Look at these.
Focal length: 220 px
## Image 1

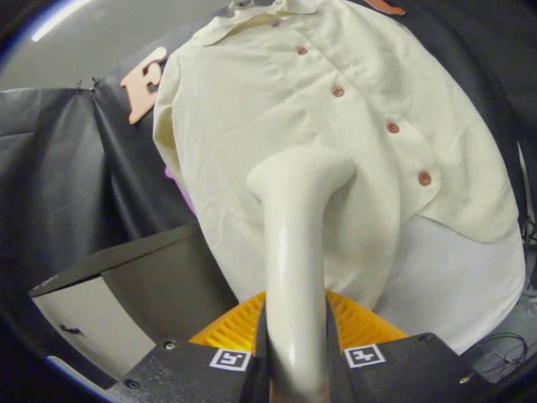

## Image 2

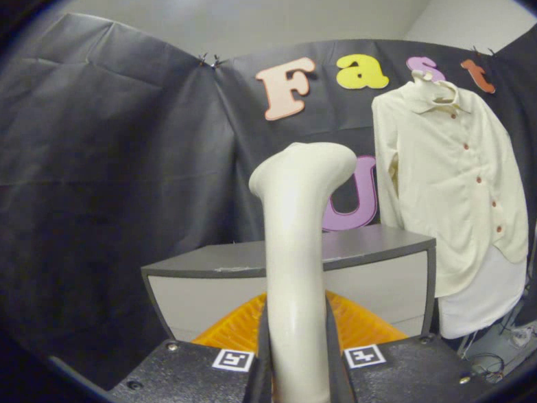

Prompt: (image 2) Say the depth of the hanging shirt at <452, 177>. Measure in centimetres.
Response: 37.5

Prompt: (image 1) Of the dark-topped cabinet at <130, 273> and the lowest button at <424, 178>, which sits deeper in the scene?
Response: lowest button

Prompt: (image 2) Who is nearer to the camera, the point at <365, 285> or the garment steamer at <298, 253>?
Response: garment steamer at <298, 253>

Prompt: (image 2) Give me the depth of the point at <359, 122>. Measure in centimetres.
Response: 75.7

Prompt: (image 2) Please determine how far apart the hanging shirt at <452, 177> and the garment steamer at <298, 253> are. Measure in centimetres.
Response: 47.6

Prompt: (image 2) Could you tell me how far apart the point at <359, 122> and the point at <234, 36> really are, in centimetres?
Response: 108.5

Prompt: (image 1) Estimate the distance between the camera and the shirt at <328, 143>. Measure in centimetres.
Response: 22.9

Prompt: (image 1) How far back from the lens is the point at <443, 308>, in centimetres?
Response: 17.0

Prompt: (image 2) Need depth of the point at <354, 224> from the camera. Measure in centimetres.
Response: 77.1

